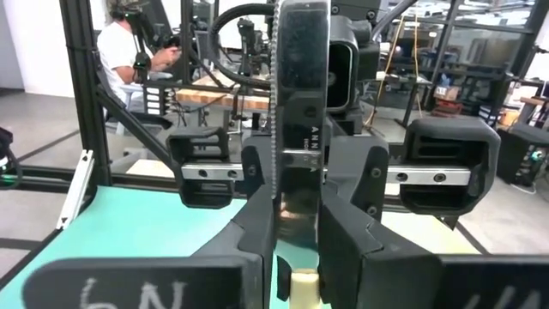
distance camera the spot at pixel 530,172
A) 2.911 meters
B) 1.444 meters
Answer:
A
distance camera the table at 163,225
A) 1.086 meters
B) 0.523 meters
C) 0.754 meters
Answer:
B
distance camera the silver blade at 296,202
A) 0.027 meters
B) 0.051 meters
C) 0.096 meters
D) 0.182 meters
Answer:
C
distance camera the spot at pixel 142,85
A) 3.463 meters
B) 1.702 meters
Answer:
B
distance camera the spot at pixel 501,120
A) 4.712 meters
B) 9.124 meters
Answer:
A
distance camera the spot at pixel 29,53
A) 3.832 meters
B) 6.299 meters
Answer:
A
